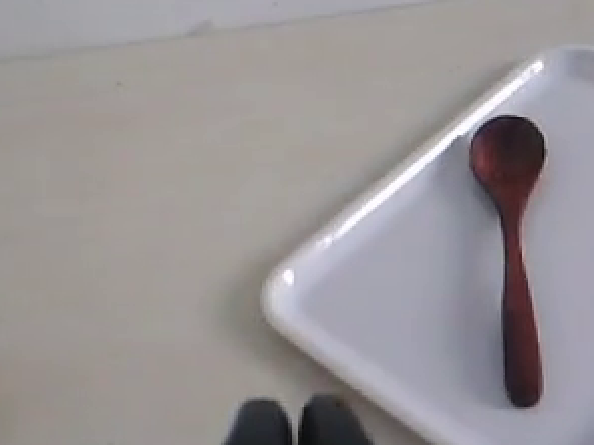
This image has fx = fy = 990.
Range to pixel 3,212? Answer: 60.7 cm
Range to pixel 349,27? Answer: 66.5 cm
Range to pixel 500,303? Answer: 46.7 cm
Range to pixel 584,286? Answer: 46.2 cm
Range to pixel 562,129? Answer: 54.1 cm
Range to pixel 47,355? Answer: 51.3 cm
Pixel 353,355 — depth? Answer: 46.2 cm
